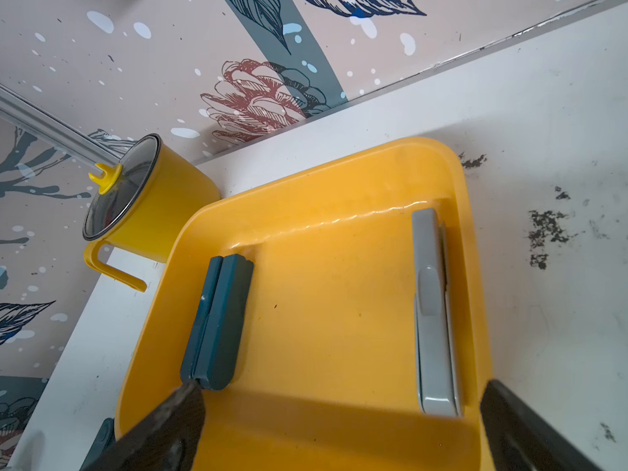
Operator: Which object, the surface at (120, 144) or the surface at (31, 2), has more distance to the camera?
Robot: That would be the surface at (120, 144).
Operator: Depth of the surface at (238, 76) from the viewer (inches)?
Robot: Depth: 18.8 inches.
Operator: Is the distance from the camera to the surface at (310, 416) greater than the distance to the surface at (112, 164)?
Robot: no
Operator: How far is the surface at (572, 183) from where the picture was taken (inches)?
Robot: 8.0 inches, roughly.
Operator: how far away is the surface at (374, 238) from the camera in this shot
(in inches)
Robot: It's about 11.4 inches away.
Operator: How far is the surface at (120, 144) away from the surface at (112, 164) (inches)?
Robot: That's roughly 2.9 inches.
